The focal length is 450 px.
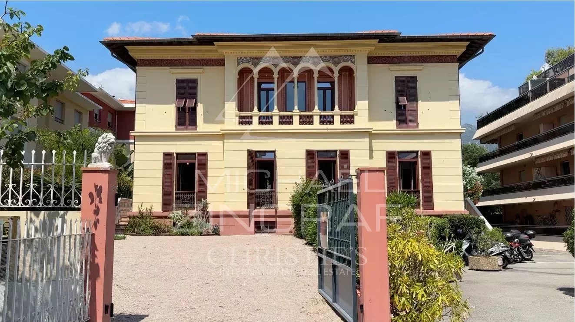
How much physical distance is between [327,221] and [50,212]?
170 inches

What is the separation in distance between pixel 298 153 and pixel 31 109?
12563 millimetres

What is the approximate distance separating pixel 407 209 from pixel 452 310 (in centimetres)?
171

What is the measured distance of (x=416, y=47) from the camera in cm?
1859

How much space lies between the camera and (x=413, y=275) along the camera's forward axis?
588 centimetres

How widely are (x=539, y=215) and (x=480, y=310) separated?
2108 cm

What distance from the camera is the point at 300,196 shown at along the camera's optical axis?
50.6ft

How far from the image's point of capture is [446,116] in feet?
61.4

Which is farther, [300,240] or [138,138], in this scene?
[138,138]

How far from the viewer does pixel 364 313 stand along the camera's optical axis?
5465mm

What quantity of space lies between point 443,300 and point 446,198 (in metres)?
13.6

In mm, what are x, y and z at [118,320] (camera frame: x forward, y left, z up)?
(6469, 2413, -2277)

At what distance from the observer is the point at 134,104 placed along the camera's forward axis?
3803 centimetres

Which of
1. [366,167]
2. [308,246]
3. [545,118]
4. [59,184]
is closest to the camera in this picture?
[366,167]

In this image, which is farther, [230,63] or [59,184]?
[230,63]

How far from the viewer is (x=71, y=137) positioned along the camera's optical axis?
606cm

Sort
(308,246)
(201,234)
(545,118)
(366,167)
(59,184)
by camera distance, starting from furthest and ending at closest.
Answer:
(545,118)
(201,234)
(308,246)
(59,184)
(366,167)

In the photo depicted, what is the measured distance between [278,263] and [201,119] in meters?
9.67

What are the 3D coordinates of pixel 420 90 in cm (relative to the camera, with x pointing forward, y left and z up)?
(1880, -550, 294)

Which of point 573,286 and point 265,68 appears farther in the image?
point 265,68

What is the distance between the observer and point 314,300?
7773 mm

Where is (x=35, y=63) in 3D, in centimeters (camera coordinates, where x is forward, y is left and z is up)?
(513, 285, 110)

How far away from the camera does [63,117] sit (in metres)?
26.4
